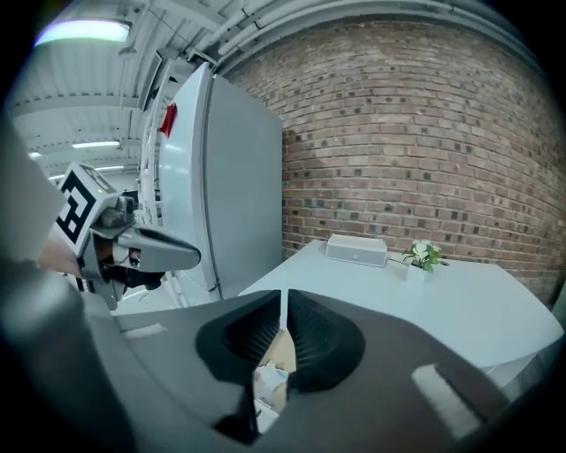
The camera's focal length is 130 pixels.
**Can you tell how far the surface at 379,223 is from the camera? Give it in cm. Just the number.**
61.1

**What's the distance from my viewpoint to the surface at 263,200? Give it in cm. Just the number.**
65.5

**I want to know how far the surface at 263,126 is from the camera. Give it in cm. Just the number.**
57.0

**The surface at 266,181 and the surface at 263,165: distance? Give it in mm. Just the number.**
85

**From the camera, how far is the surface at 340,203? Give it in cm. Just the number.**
70.1

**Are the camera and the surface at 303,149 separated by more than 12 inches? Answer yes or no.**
yes

